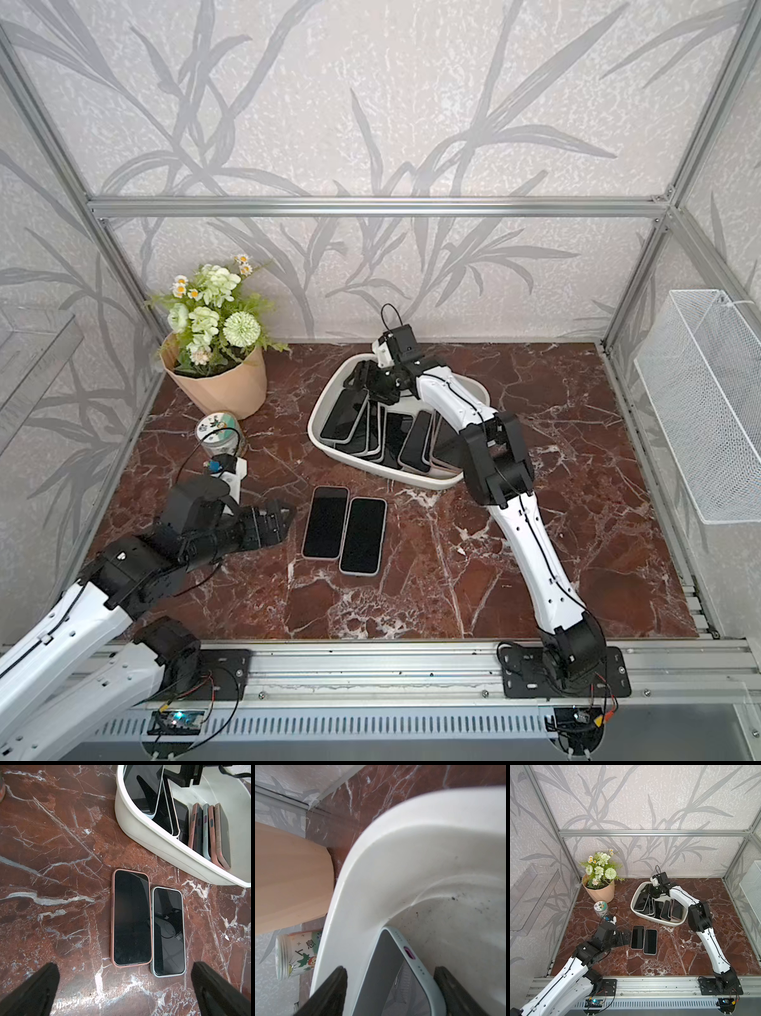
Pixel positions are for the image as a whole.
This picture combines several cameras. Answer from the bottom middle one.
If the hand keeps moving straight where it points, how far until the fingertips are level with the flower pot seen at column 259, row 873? 11.7 centimetres or so.
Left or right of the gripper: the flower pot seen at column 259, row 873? Pretty sure it's left.
